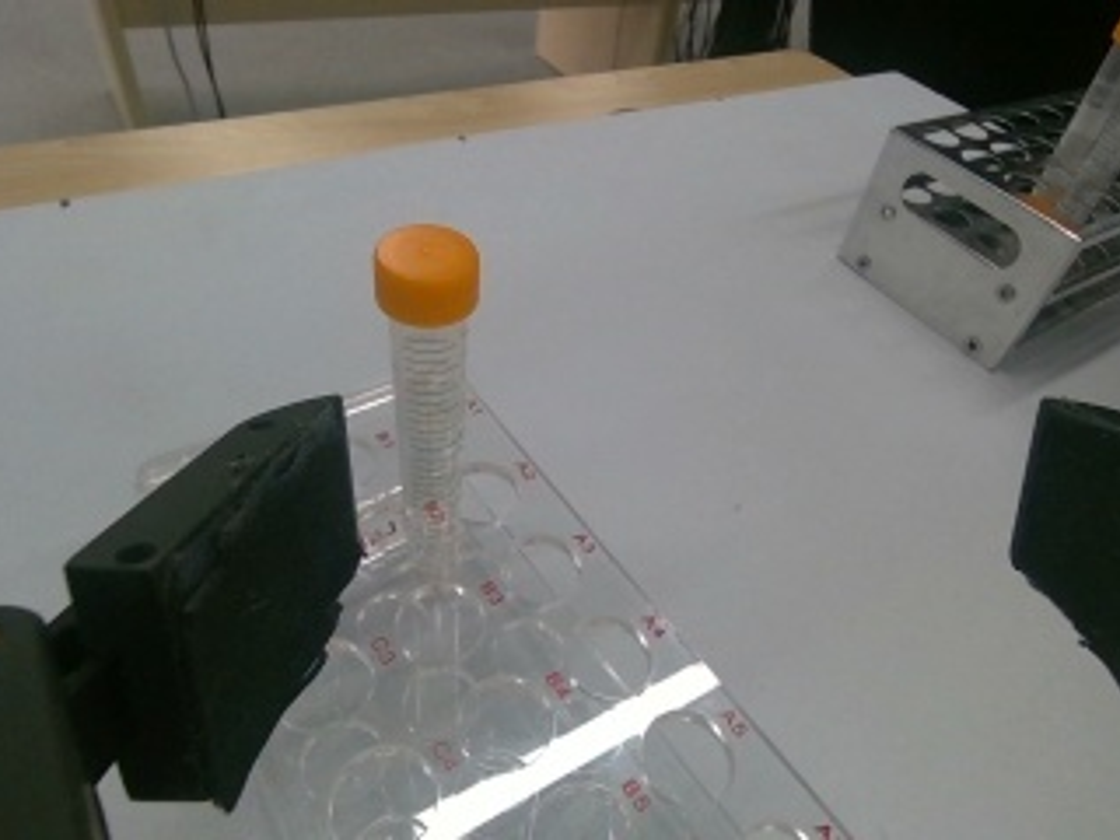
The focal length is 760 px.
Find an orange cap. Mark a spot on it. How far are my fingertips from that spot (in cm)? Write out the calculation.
Where the fingertips would meet: pixel (672, 433), depth ~ 11.2 cm
Orange cap: pixel (428, 260), depth ~ 14.8 cm
Ahead = object depth - fingertip depth = 14.8 - 11.2 = 3.6 cm
Right of the fingertips ~ -4.4 cm
Down from the fingertips ~ -3.3 cm
Straight-line distance = sqrt(ahead**2 + right**2 + down**2) = sqrt(3.6**2 + (-4.4)**2 + (-3.3)**2) = 6.6 cm
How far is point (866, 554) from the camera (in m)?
0.268
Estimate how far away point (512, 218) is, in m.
0.387
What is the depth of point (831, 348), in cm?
34.9
